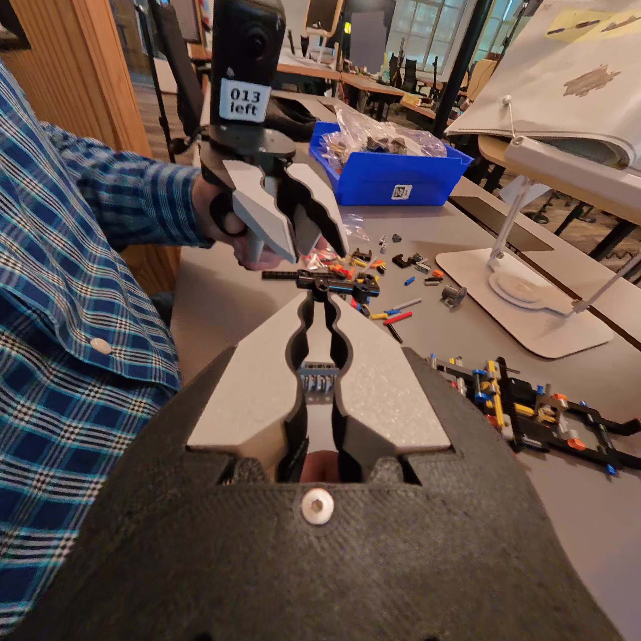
Camera-to-spot at pixel (185, 13) range?
A. 36.6 inches
B. 25.3 inches
C. 53.0 inches
D. 76.6 inches

D

How much distance separates the camera from the spot at pixel (286, 381)?
A. 2.3 inches
B. 3.2 inches

B

Say whether the spot at pixel (209, 508) sits closer to the lens than the spot at pixel (20, 28) does.
A. No
B. Yes

B

Which is nearest the camera out of the spot at pixel (466, 138) and the spot at pixel (379, 183)?
A. the spot at pixel (379, 183)
B. the spot at pixel (466, 138)

A

Estimate depth: the spot at pixel (51, 340).
A. 5.0 inches
B. 9.7 inches
C. 2.6 inches
D. 1.3 inches

A

